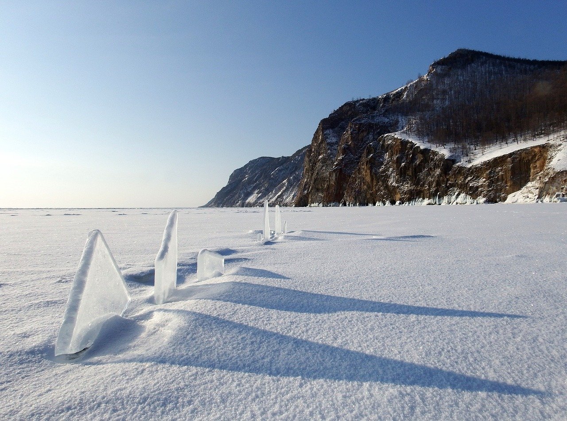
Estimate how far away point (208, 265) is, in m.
2.145
